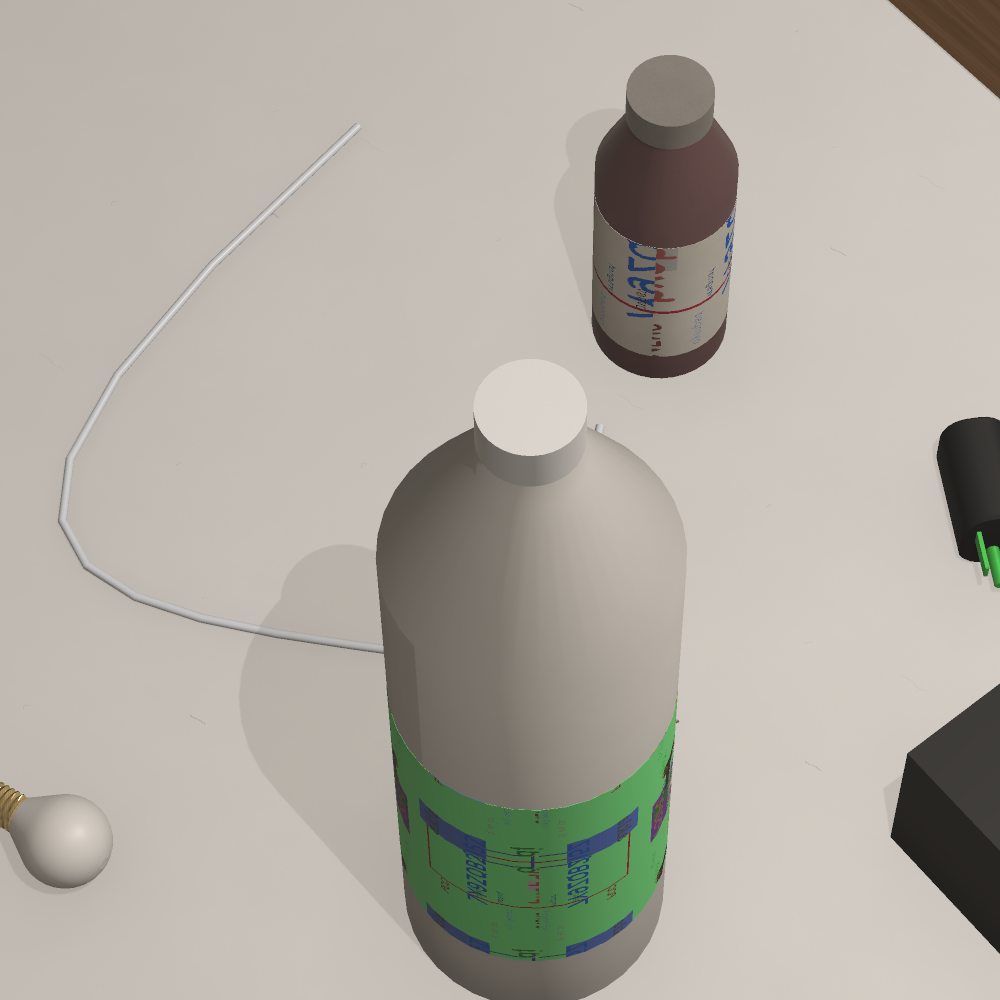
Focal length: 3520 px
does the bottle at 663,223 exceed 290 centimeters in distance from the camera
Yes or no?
No
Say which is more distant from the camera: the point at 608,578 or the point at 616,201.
The point at 616,201
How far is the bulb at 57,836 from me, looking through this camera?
Around 117 centimeters
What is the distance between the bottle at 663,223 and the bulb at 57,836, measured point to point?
Around 29 centimeters
